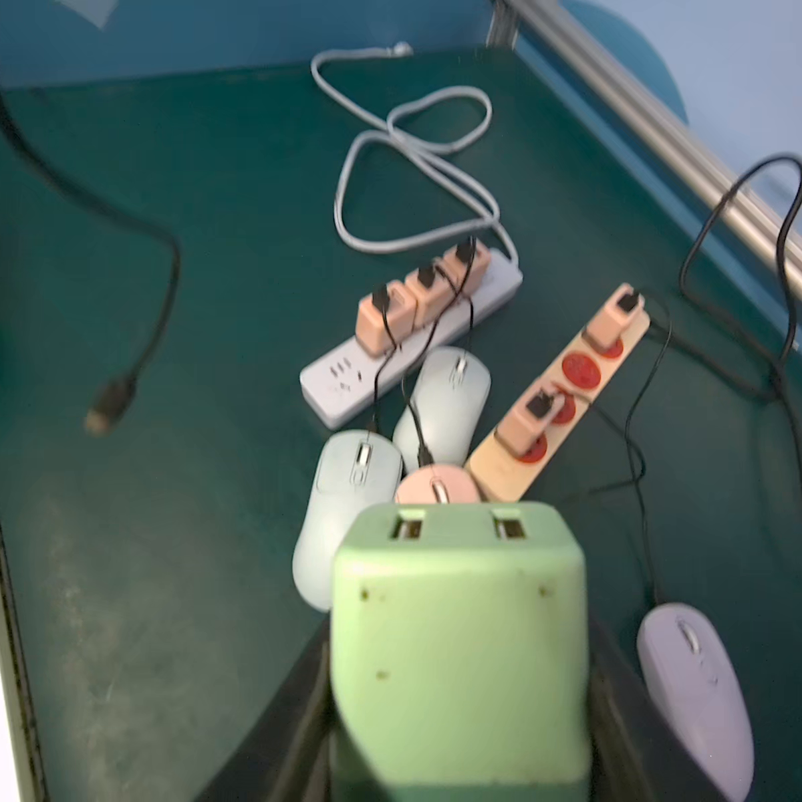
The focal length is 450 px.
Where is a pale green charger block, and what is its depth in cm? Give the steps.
Location: (461, 605)
Opposite edges: (331, 652), (587, 651)
Span in pixels = √((587 - 331)² + (652 - 651)²) = 256 px
True span ≈ 4.4 cm
Distance = focal length · true span / span in pixels = 450 · 4.4 / 256 = 7.7 cm
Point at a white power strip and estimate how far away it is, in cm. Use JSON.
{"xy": [337, 382], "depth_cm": 36.2}
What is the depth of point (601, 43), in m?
0.66
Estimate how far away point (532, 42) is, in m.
0.74
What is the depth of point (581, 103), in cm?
70.0
